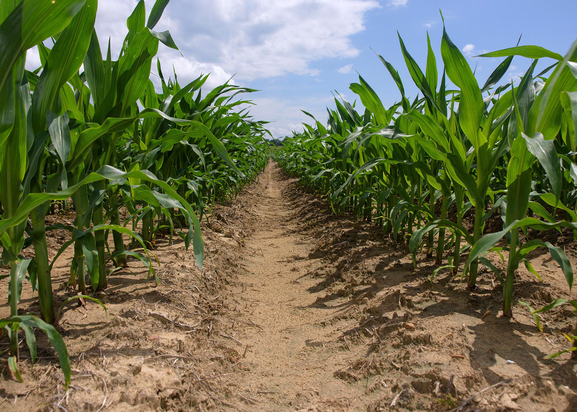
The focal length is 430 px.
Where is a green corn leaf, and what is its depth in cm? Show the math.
Location: (466, 88)
Endpoints: (443, 25), (480, 146)
Size in pixels = √((480 − 443)² + (146 − 25)²) = 127 px
Actual size ≈ 35.7 cm
Distance = focal length × actual size ÷ size in pixels = 430 × 35.7 ÷ 127 = 120.9 cm
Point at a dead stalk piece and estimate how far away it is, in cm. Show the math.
Location: (479, 393)
Endpoints: (449, 411), (511, 378)
Size in pixels = √((511 − 449)² + (411 − 378)²) = 70 px
Actual size ≈ 14.1 cm
Distance = focal length × actual size ÷ size in pixels = 430 × 14.1 ÷ 70 = 86.6 cm
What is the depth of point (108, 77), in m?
1.168
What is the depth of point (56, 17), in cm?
76.7
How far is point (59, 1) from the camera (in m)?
0.751
